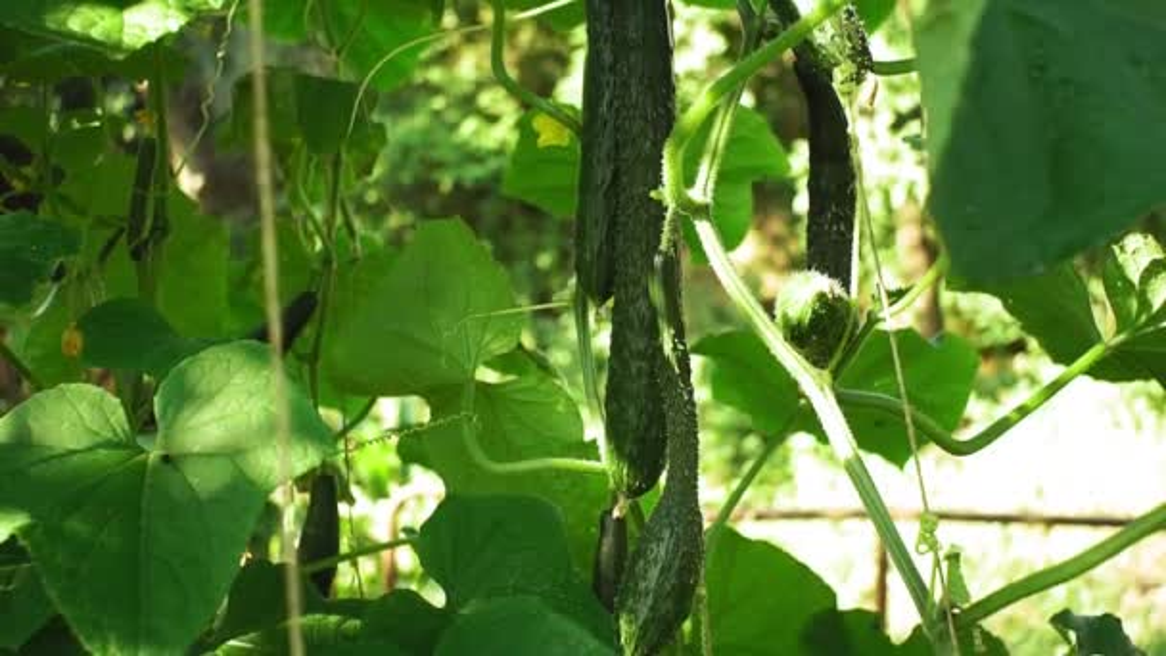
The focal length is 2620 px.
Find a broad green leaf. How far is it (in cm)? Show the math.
Position in the image: (863, 373)
Endpoints: (712, 380), (971, 390)
Size in pixels = √((971 - 712)² + (390 - 380)²) = 259 px
Actual size ≈ 20.1 cm
Depth = focal length · actual size / size in pixels = 2620 · 20.1 / 259 = 203.3 cm
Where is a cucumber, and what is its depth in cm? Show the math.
Position in the image: (321, 530)
Endpoints: (321, 593), (323, 472)
Size in pixels = √((323 - 321)² + (593 - 472)²) = 121 px
Actual size ≈ 8.8 cm
Depth = focal length · actual size / size in pixels = 2620 · 8.8 / 121 = 190.5 cm
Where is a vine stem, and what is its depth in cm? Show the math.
Position in the image: (825, 417)
Endpoints: (699, 217), (932, 632)
Size in pixels = √((932 - 699)² + (632 - 217)²) = 476 px
Actual size ≈ 26.0 cm
Depth = focal length · actual size / size in pixels = 2620 · 26.0 / 476 = 143.1 cm
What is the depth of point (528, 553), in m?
1.67
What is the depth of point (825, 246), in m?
1.59
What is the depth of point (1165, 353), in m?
1.69
